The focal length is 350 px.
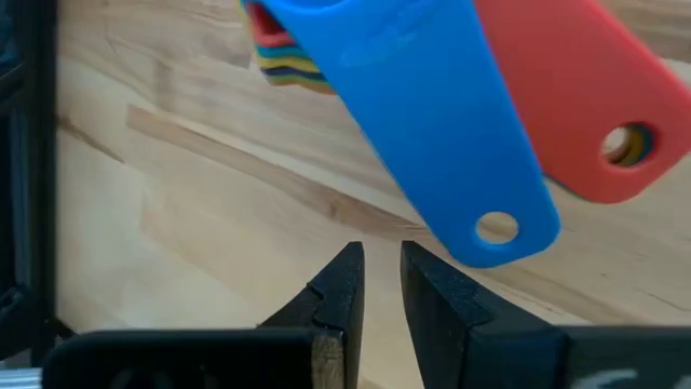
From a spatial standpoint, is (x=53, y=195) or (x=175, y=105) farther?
(x=53, y=195)

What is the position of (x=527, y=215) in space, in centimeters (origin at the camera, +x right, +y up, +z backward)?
(4.1, -0.5, -8.1)

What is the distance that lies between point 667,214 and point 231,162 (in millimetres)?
202

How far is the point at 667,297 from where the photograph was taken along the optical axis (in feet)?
0.417

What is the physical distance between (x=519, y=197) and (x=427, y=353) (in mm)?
42

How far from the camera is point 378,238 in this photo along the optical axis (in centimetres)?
17.3

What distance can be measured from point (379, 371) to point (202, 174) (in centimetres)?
15.5

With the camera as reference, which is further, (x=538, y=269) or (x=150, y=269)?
(x=150, y=269)

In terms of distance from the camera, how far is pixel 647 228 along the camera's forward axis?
12.6 centimetres

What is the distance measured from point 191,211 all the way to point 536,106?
0.212 meters

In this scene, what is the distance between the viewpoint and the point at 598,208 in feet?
0.431

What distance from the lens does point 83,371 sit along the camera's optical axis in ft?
0.117

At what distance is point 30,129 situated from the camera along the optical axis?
0.871 feet

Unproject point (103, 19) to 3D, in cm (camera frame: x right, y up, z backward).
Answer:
(-16.7, 11.7, -23.2)

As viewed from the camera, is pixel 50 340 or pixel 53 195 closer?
pixel 53 195

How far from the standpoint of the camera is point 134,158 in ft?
0.796

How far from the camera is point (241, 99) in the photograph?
194 mm

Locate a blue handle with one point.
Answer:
(433,119)

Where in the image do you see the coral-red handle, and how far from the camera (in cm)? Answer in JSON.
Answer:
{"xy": [584, 97], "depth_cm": 7.1}
